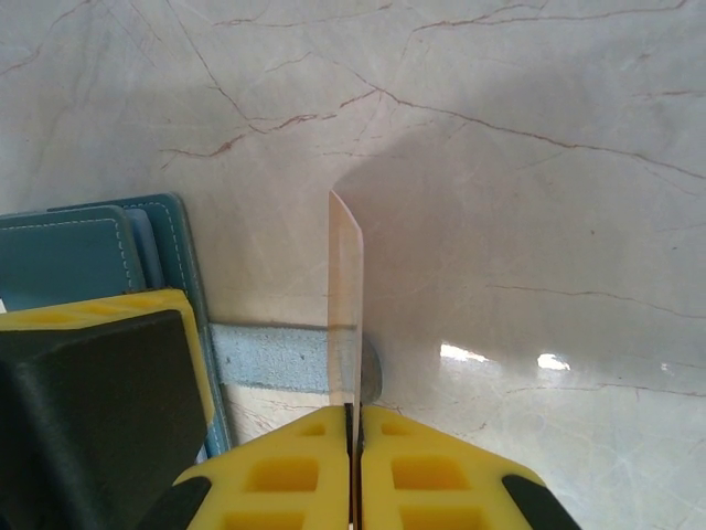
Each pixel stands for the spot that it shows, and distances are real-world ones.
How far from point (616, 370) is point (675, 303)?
0.066 feet

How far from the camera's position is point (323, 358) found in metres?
0.129

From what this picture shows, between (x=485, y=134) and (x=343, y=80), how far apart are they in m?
0.036

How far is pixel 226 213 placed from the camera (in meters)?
0.127

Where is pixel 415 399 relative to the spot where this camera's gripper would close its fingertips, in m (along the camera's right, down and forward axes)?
(0.018, 0.002, 0.030)

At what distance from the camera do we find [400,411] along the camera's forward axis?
12.5cm

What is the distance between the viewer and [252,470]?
0.216 ft

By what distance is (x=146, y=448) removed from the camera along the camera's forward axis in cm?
9.0

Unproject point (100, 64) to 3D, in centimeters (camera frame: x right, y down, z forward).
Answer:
(-7.4, -6.0, 12.8)

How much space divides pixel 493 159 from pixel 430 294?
0.119 ft

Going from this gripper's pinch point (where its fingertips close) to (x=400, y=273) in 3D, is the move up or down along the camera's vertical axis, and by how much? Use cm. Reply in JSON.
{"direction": "up", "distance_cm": 3.3}

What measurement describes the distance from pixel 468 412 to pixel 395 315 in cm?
3.3

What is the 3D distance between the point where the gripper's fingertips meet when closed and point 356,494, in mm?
25

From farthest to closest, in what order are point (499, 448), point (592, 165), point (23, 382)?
1. point (499, 448)
2. point (592, 165)
3. point (23, 382)

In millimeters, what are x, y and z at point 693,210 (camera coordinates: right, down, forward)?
(70, -11, 87)

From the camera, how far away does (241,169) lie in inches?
4.78

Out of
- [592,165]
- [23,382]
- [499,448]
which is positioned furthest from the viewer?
[499,448]

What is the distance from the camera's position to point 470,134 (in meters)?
0.098

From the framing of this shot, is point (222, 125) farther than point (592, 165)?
Yes

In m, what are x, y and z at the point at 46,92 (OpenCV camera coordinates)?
(-0.097, -0.056, 0.138)

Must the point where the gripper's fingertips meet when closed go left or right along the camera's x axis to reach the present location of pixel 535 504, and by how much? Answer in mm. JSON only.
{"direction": "right", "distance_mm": 23}

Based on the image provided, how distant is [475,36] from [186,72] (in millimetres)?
77

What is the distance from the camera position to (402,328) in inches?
4.63

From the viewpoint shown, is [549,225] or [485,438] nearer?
[549,225]

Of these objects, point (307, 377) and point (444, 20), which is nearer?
point (444, 20)

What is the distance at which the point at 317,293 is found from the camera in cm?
12.4

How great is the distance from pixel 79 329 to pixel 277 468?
44 millimetres
